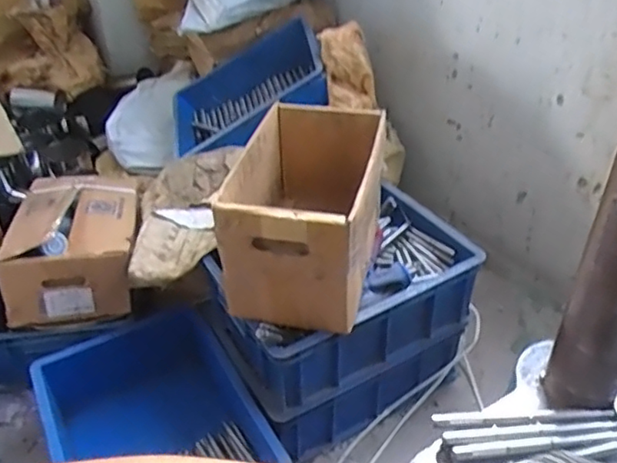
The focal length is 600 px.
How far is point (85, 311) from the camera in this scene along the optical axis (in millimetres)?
1063

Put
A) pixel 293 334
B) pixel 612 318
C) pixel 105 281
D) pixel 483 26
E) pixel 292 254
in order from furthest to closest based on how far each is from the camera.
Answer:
1. pixel 483 26
2. pixel 105 281
3. pixel 293 334
4. pixel 292 254
5. pixel 612 318

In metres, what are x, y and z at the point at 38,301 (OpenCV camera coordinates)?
(-0.467, 0.121, 1.033)

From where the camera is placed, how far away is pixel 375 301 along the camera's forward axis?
3.017 feet

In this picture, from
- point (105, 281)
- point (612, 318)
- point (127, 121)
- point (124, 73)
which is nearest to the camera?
point (612, 318)

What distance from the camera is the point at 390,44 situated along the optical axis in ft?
4.763

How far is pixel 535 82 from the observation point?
1.186 metres

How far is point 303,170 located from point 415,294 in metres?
0.302

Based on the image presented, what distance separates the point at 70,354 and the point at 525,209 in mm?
967

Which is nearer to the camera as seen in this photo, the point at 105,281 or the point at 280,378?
the point at 280,378

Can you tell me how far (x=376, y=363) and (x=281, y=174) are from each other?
0.366m

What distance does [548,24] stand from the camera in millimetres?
1116

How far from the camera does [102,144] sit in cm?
167.3

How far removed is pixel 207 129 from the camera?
4.976 ft

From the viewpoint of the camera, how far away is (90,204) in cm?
119.2

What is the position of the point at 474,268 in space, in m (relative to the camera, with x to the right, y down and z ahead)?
(0.267, 0.058, 0.973)

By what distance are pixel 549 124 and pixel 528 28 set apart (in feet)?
0.627

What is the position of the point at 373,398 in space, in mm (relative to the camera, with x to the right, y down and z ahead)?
(110, 283, 1026)

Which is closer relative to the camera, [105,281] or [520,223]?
[105,281]

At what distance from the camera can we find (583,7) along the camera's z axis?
1.052m

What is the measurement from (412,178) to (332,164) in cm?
58.2

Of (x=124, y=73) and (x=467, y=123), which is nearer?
(x=467, y=123)

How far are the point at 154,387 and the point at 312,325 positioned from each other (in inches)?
15.51
